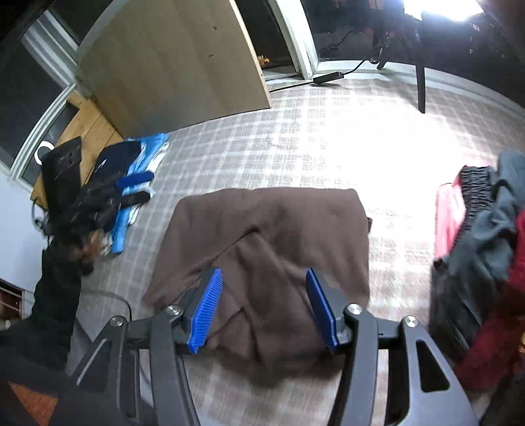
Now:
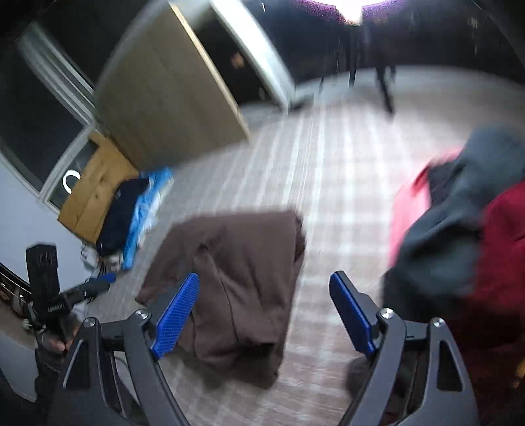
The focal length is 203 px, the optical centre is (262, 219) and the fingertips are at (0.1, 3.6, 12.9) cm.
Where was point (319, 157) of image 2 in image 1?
[354, 138]
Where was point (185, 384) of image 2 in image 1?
[226, 389]
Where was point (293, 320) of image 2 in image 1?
[370, 305]
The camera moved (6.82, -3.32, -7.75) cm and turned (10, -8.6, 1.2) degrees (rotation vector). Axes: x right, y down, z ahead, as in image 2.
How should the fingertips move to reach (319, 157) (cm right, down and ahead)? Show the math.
Same point in image 1: (354, 138)
Lens distortion: too large to triangulate
Depth ≈ 29.6 cm
Right of the camera ≈ 8.8 cm
Down from the camera ≈ -9.8 cm
Offset = (right, down, depth) - fingertips = (8.8, -9.8, 29.6) - (0.1, 3.6, 12.9) = (8.7, -13.4, 16.7) cm
Between the fingers? no
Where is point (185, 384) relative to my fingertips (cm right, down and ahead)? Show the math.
Same point in image 1: (226, 389)
Lens distortion: too large to triangulate
Depth ≈ 20.4 cm
Right of the camera ≈ -11.2 cm
Down from the camera ≈ 24.1 cm
Offset = (right, down, depth) - fingertips = (-11.2, 24.1, 20.4) - (0.1, 3.6, 12.9) = (-11.3, 20.5, 7.5) cm
Between the fingers? no
